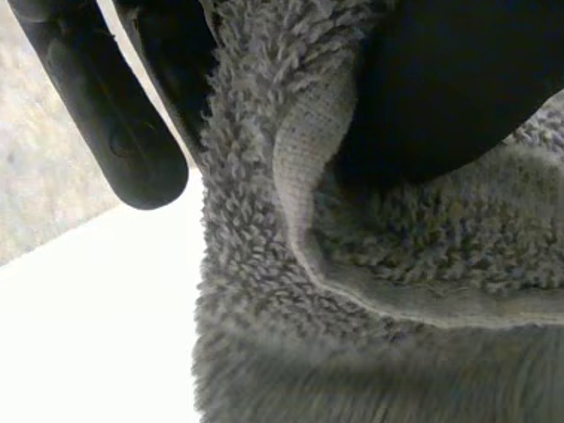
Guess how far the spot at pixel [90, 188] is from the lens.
65 centimetres.
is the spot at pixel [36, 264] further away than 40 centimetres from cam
Yep.
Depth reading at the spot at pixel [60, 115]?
62 centimetres.
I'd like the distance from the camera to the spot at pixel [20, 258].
65 centimetres.
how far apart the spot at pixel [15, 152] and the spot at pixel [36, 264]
12 centimetres.
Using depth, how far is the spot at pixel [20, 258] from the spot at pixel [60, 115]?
16 centimetres.
